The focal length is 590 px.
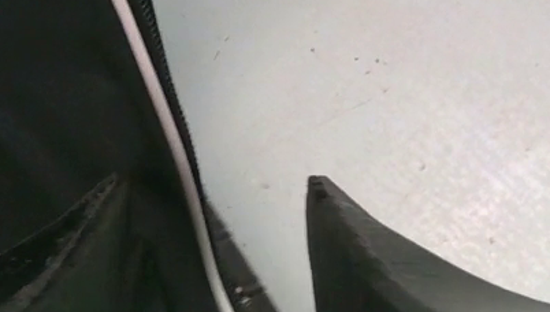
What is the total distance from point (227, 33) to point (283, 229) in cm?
8.7

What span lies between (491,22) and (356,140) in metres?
0.075

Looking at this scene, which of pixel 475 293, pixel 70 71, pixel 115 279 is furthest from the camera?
pixel 70 71

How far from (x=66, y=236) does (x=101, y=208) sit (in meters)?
0.016

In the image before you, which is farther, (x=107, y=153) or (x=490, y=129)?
(x=490, y=129)

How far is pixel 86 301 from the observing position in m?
0.097

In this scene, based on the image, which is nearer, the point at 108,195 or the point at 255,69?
the point at 108,195

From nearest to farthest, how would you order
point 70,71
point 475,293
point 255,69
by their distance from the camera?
point 475,293, point 70,71, point 255,69

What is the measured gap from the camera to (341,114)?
9.96 inches

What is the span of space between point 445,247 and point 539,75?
8.3 cm

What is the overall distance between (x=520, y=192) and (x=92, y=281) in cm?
21.0

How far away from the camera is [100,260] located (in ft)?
0.348

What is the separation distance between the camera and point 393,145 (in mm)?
256

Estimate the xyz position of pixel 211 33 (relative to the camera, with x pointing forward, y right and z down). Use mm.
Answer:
(246, -27, -52)

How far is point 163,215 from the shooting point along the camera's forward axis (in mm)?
157

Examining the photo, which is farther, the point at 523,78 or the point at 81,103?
the point at 523,78

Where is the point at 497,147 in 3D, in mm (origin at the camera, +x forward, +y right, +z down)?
(258, 93, -4)

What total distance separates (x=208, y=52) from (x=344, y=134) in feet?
0.221

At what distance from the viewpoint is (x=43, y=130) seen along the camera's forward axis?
0.494 ft

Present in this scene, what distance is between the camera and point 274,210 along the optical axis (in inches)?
10.06

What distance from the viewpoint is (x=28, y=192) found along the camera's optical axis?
6.06 inches

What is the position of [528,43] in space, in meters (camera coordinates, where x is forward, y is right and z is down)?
(0.254, 0.106, -0.048)

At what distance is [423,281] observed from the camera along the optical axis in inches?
3.36
